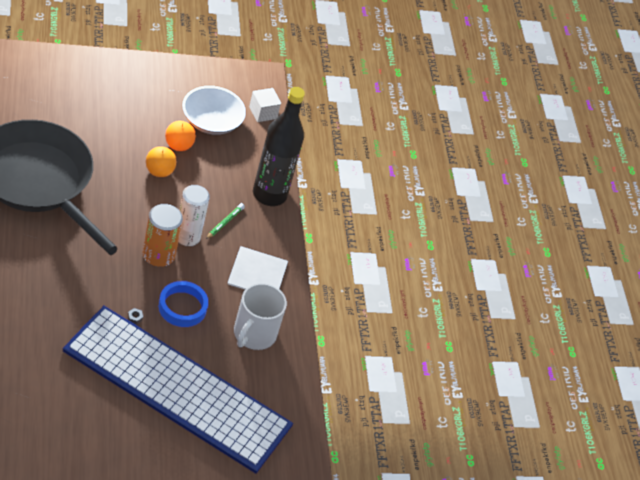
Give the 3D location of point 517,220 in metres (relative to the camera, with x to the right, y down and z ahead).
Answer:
(0.601, -0.059, 4.357)

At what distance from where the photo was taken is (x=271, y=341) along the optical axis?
2.77 metres

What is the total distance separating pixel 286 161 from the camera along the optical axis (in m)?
2.92

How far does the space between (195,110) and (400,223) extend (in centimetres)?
123.7

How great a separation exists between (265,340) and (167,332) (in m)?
0.19

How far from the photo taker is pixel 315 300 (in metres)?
3.99

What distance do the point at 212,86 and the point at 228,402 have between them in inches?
33.73

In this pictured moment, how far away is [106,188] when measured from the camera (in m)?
2.96

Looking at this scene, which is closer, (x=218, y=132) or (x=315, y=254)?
(x=218, y=132)

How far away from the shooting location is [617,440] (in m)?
3.90

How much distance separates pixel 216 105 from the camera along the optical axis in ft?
10.40

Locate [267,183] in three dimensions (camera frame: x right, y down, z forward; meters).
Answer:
(-0.109, -0.117, 2.975)

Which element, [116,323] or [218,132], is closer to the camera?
[116,323]

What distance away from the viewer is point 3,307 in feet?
8.92

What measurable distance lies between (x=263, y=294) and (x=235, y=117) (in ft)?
1.75

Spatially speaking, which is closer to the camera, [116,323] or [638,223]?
[116,323]

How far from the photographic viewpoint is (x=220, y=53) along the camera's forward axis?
179.66 inches
